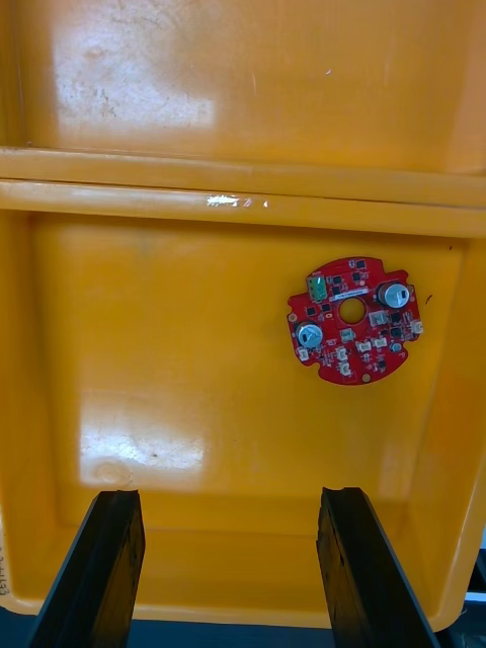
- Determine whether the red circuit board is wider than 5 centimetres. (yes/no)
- Yes
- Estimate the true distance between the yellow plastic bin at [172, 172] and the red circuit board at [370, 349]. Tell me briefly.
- About 18.0 centimetres.
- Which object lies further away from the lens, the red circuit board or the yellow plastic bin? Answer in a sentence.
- That would be the red circuit board.
